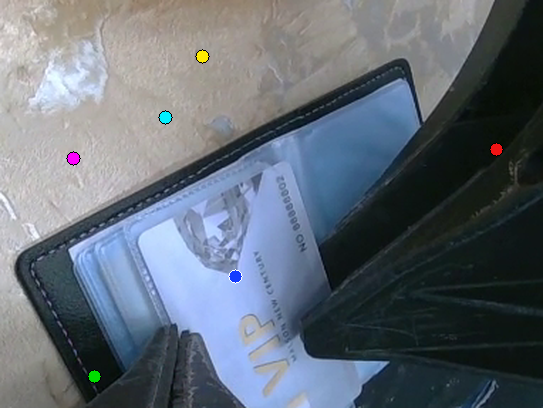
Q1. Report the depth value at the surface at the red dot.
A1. The camera is 6.2 inches from the surface at the red dot.

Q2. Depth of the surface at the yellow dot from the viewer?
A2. The camera is 6.5 inches from the surface at the yellow dot.

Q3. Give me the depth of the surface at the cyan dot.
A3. 6.1 inches or so.

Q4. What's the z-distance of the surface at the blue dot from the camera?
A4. Roughly 6.2 inches from the viewpoint.

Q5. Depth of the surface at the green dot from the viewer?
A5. Maybe 5.4 inches.

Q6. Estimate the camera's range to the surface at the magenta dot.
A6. The depth is 5.4 inches.

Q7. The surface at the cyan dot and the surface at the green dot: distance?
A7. Looks like 2.9 inches.

